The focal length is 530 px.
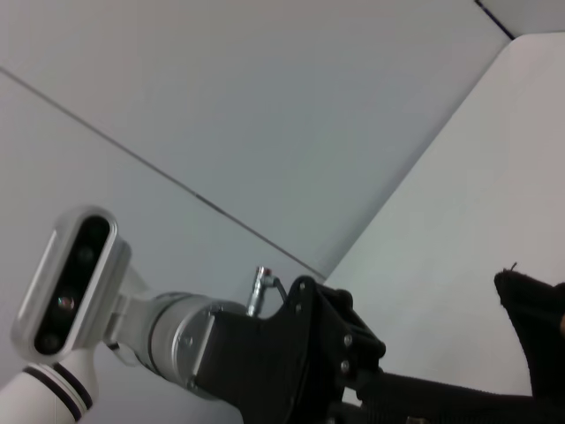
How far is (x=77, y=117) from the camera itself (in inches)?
23.76

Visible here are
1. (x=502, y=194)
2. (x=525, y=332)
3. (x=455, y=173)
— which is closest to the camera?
(x=525, y=332)

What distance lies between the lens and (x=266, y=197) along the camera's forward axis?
27.12 inches

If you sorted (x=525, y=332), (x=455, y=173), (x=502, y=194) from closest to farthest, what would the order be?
(x=525, y=332), (x=502, y=194), (x=455, y=173)

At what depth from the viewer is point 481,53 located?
0.705 m

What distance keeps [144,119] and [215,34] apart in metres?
0.128

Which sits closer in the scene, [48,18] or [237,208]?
[48,18]

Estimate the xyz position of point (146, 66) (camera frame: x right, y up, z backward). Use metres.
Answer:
(-0.160, 0.165, -0.606)

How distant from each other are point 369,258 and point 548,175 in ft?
0.783

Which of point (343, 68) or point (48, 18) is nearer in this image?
point (48, 18)

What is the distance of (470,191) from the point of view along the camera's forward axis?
23.13 inches

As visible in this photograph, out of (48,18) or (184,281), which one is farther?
(184,281)

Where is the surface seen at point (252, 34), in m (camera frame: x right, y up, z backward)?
(-0.043, 0.208, -0.625)

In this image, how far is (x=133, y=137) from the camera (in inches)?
24.58

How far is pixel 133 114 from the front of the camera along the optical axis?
2.025ft

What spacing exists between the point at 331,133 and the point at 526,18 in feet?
0.878

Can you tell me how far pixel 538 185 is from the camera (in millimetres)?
510

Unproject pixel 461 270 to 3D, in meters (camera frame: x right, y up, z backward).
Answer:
(0.170, -0.057, -0.530)

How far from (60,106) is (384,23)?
39.2cm

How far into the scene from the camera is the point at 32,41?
0.570 m

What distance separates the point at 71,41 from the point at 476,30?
490 millimetres

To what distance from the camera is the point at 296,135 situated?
67.5cm

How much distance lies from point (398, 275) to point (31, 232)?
42.7cm
